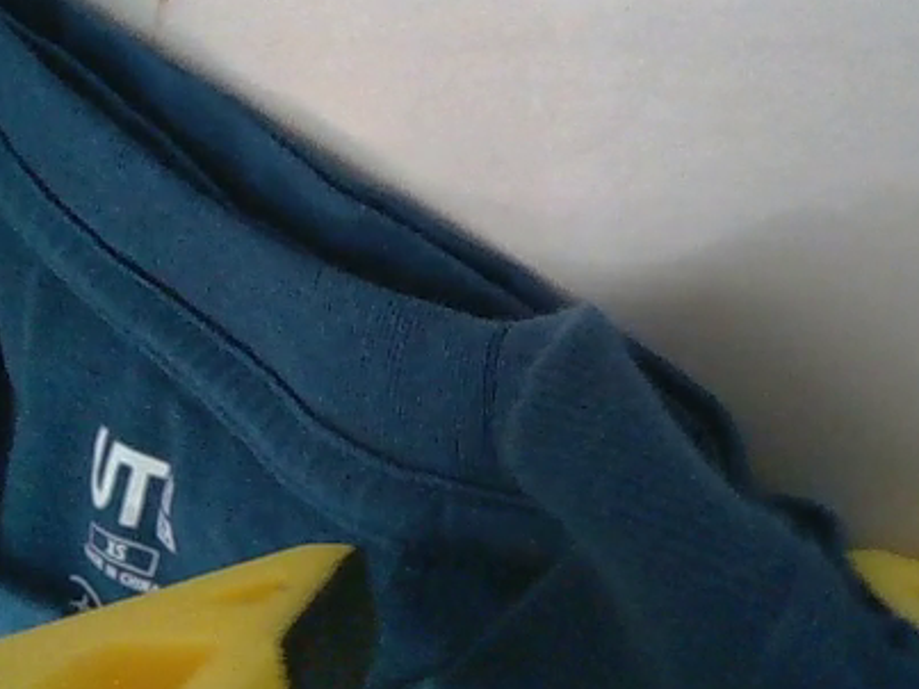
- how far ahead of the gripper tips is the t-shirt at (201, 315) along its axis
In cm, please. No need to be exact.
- Approx. 3 centimeters.
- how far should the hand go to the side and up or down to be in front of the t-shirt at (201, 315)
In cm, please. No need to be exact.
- 5 centimeters to the left and 1 centimeter up should do it.
